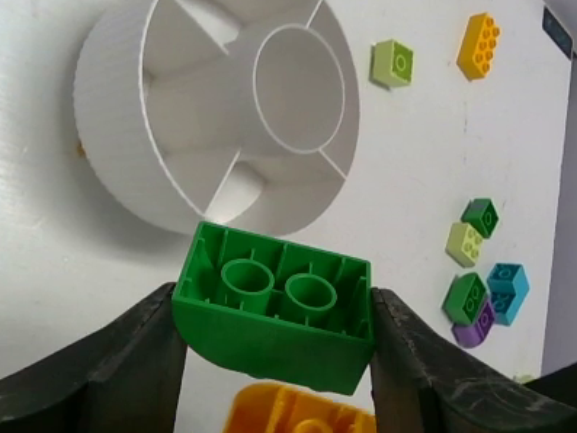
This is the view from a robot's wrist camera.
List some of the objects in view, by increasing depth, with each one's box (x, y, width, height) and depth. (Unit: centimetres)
1. light green toy brick: [371, 39, 42, 48], 49.3 cm
2. light green toy brick: [446, 222, 38, 45], 58.9 cm
3. orange toy brick: [456, 13, 45, 67], 59.8 cm
4. purple toy brick: [452, 299, 44, 50], 60.5 cm
5. blue toy brick: [490, 292, 35, 35], 64.4 cm
6. blue toy brick: [487, 263, 42, 38], 65.5 cm

